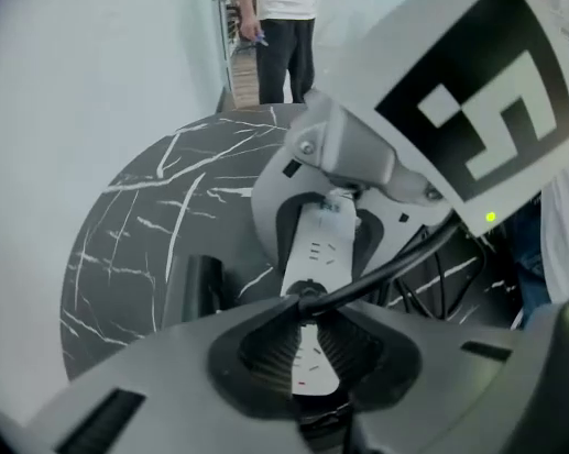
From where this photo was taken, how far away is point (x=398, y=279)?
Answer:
about 0.148 metres
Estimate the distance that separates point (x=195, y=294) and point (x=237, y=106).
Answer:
about 1.898 metres
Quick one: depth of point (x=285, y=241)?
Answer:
about 0.136 metres
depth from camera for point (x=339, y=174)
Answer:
about 0.063 metres
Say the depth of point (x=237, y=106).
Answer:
about 1.447 metres
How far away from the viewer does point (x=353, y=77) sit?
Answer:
about 0.036 metres
